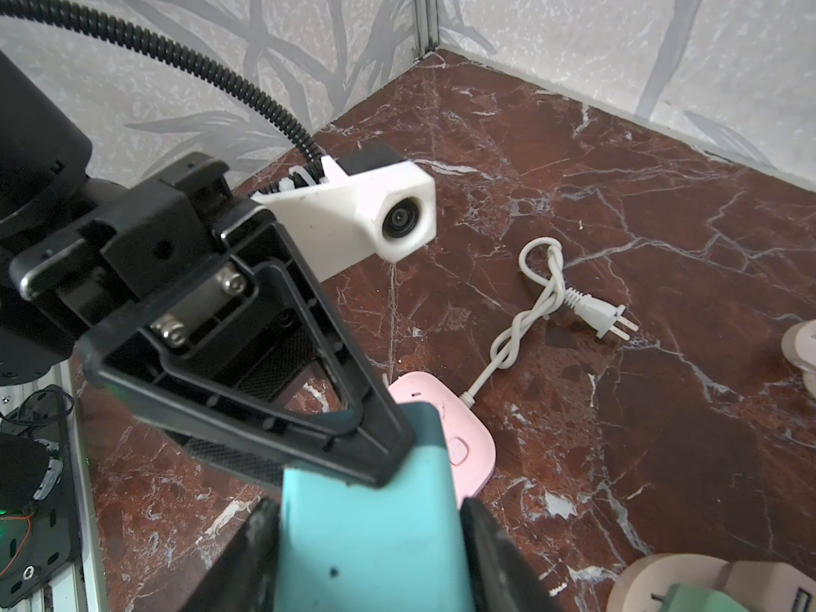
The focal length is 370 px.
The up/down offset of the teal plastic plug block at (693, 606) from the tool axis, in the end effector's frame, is 0.12 meters down.
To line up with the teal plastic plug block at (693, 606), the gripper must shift right.
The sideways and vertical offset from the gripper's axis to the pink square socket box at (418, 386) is 0.05 meters right and 0.11 meters down.
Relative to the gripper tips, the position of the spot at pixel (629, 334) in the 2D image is higher.
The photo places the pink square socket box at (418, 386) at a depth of 0.31 meters.
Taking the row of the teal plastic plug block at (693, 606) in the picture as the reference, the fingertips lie above it.
